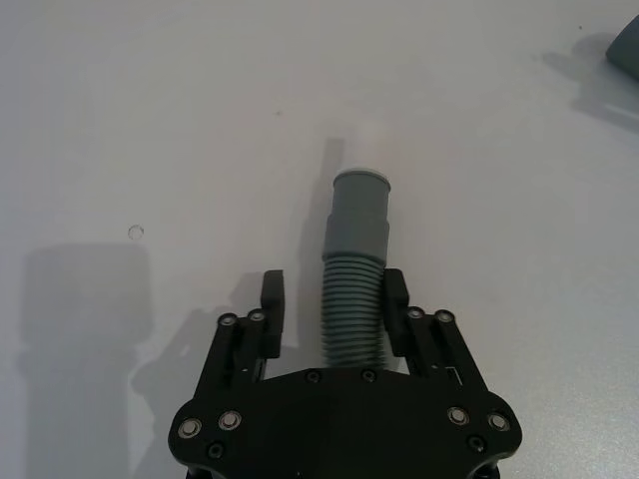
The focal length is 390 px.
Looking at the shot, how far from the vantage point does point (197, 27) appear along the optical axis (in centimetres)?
21.0

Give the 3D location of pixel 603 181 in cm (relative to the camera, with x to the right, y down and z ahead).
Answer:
(14.3, -3.0, 19.5)

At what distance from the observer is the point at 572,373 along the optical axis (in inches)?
6.42

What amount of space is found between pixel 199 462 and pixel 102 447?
7.5 centimetres

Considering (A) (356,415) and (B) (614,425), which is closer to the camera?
(A) (356,415)

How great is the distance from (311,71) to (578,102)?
0.14 m

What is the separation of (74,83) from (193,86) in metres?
0.06

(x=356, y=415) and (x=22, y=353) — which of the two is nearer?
(x=356, y=415)

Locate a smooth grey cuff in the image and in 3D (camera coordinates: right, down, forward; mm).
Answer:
(359, 205), at (17, -15, 166)

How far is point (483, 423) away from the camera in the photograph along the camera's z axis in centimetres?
10.0

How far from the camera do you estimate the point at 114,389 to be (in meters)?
0.15

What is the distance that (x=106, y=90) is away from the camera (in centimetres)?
19.4

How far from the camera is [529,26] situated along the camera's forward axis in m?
0.23

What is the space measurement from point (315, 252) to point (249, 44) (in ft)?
0.40

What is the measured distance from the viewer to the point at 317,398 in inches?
4.13

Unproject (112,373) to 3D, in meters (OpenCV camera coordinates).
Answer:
(-0.079, 0.051, 0.149)

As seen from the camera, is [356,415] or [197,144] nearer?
[356,415]

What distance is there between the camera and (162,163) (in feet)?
0.60
